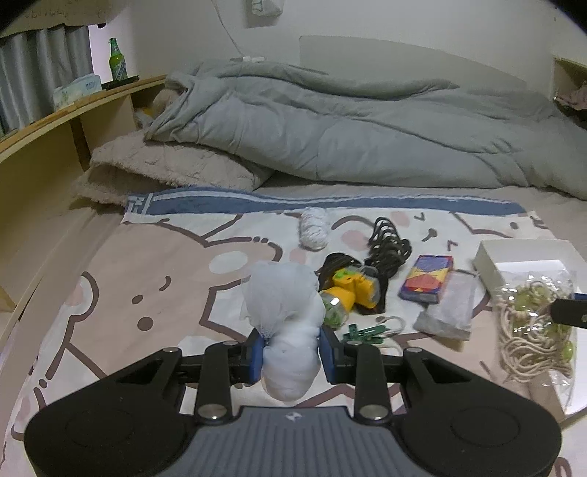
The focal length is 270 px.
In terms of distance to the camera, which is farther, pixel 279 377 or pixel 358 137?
pixel 358 137

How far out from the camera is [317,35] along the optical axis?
0.793 meters

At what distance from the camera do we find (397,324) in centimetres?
33.7

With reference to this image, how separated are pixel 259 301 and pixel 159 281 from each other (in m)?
0.332

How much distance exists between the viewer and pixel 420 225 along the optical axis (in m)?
0.466

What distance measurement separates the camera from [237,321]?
1.175 feet

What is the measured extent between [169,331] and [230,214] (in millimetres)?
271

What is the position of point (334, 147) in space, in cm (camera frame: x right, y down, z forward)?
(9.9, -29.0, 60.9)

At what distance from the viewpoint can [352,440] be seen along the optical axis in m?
0.050

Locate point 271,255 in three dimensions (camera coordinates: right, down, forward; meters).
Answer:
(-0.035, -0.020, 0.446)

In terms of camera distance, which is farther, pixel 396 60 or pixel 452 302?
pixel 396 60

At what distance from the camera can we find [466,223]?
18.37 inches

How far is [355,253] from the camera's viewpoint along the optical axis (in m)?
0.443

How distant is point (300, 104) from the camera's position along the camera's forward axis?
659 millimetres

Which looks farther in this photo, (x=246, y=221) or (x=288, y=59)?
(x=288, y=59)

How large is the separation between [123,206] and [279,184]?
39.8 centimetres

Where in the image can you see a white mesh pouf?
[283,305]

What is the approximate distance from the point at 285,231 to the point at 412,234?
0.230m

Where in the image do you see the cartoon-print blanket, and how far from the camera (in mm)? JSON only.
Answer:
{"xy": [121, 294], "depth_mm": 369}
